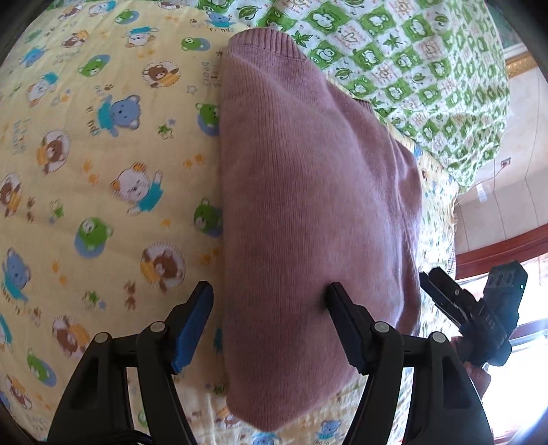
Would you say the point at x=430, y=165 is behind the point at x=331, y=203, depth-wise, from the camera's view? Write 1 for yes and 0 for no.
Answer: 1
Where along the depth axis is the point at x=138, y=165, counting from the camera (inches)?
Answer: 4.6 inches
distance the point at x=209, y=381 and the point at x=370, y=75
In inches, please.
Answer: 17.1 inches
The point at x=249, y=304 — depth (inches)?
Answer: 4.4 inches
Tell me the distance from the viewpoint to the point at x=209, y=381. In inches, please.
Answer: 5.0 inches
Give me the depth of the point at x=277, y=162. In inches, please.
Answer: 4.8 inches
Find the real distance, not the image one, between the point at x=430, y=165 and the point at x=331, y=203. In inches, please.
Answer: 19.5 inches
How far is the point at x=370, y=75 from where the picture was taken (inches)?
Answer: 9.6 inches
